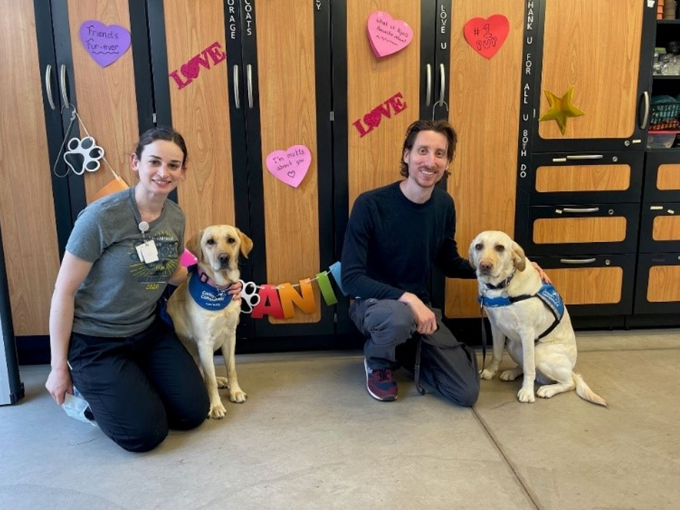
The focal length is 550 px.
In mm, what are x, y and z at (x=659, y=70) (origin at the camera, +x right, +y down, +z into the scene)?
(1850, -1068, 3172)

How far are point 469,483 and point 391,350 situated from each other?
0.69 meters

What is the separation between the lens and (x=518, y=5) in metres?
2.83

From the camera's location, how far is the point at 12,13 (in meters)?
2.60

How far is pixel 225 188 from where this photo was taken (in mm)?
2842

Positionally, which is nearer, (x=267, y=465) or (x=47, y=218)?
(x=267, y=465)

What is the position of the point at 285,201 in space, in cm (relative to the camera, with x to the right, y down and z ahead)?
(-29, -28, 289)

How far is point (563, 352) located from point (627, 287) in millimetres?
1023

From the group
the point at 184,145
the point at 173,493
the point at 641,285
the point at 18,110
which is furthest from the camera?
the point at 641,285

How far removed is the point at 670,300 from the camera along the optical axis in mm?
3246

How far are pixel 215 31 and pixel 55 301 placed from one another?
4.96 feet

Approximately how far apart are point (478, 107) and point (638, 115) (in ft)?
2.99

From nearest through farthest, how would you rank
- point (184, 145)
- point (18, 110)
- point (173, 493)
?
1. point (173, 493)
2. point (184, 145)
3. point (18, 110)

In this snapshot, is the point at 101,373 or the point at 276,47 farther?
the point at 276,47

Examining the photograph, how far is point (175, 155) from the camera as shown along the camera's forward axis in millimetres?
2078

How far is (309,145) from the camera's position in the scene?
284 cm

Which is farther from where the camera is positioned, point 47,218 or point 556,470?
point 47,218

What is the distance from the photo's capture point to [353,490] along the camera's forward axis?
1.80m

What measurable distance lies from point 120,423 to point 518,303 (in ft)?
5.56

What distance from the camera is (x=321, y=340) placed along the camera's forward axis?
10.2ft

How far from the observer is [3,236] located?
9.13 feet

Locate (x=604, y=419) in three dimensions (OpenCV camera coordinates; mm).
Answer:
(1084, 673, 2248)

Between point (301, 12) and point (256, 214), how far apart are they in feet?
3.39
